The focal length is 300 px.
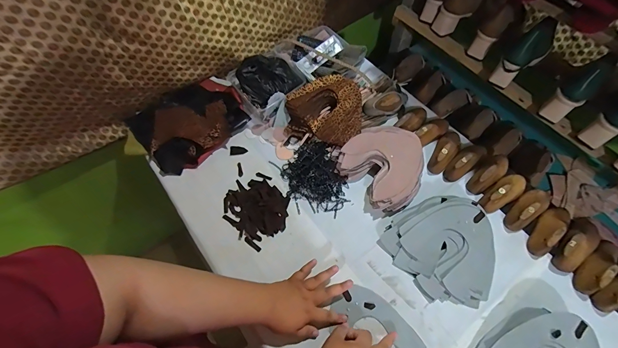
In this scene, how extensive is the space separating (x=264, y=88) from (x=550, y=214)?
712mm

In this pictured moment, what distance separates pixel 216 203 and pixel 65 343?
435 millimetres

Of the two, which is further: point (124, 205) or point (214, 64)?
point (124, 205)

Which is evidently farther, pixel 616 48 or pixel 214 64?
pixel 214 64

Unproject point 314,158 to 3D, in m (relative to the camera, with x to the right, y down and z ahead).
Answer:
(0.013, -0.037, 0.712)

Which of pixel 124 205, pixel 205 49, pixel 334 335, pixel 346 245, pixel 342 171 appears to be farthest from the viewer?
pixel 124 205

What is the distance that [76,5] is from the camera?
1.824 feet

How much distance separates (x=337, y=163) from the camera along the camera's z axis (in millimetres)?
703

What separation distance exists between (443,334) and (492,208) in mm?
297

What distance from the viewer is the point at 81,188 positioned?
94.7 centimetres

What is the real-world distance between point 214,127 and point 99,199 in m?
0.595

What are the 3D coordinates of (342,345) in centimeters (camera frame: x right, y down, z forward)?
(5.6, 28.4, 49.6)

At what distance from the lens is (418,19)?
859 mm

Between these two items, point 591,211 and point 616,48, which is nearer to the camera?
point 616,48

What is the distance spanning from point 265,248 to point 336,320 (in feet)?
0.654

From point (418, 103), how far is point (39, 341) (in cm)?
86.6

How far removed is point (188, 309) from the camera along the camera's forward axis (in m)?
0.398

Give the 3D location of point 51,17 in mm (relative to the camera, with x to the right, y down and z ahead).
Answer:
(-472, -286, 548)

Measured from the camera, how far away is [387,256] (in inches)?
24.66

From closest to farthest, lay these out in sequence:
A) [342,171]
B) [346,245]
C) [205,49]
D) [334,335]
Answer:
[334,335] → [346,245] → [342,171] → [205,49]

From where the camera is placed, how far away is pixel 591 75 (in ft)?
1.986

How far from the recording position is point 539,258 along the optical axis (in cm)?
63.8

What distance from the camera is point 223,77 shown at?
91.1 cm
